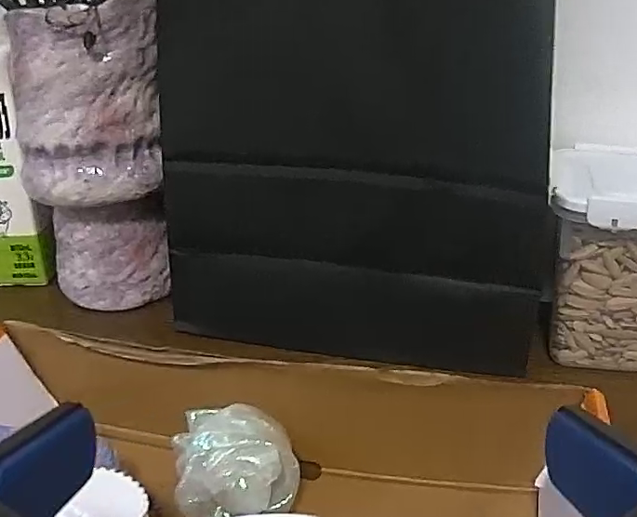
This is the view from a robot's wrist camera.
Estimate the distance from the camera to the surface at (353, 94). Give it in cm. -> roughly 41.1 cm
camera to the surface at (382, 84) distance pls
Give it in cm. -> roughly 40.2 cm
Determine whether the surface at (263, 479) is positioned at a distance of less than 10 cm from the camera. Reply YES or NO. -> NO
